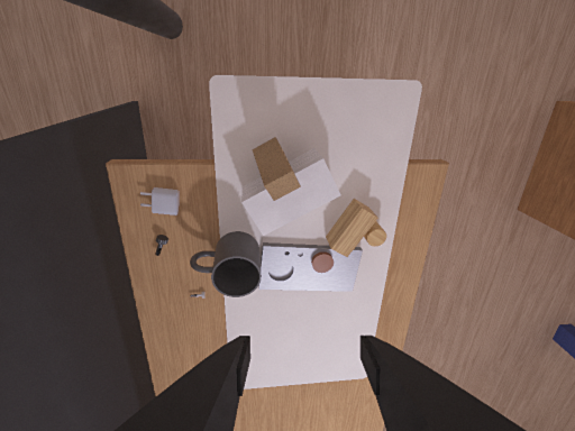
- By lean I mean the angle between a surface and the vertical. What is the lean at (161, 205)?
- Around 88 degrees.
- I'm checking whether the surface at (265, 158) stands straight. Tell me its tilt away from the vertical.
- Around 16 degrees.
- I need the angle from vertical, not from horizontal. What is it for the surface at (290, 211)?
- Around 90 degrees.
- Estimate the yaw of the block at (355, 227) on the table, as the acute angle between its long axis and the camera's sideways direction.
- Around 58 degrees.
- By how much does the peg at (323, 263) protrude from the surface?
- Around 0.9 centimeters.
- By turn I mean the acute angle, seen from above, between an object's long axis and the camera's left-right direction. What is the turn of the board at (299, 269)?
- Around 7 degrees.
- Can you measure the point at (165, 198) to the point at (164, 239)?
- Around 7.7 centimeters.
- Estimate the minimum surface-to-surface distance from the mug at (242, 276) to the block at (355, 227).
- Around 11.9 centimeters.
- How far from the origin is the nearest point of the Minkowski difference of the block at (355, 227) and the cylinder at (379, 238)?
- Around 0.9 centimeters.
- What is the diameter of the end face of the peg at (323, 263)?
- Around 3.9 centimeters.
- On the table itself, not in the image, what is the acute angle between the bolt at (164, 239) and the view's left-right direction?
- Around 66 degrees.
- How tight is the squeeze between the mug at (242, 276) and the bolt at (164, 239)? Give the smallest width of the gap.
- Around 5.0 centimeters.
